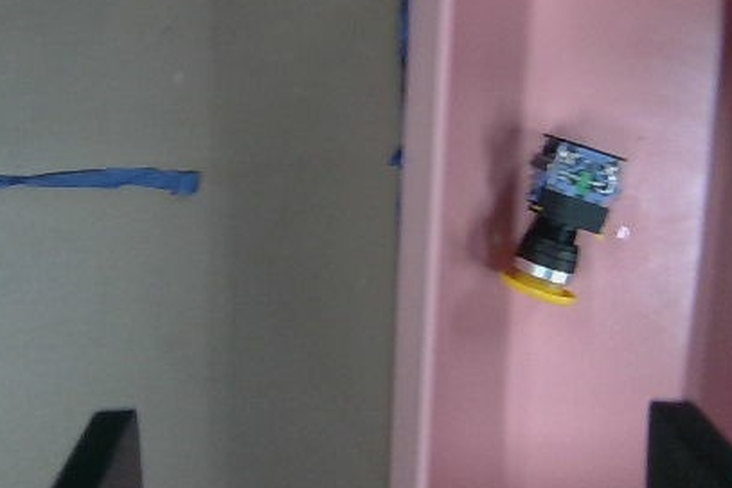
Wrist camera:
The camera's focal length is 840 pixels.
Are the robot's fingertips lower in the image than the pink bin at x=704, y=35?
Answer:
yes
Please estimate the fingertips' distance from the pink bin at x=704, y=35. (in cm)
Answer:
~32.7 cm
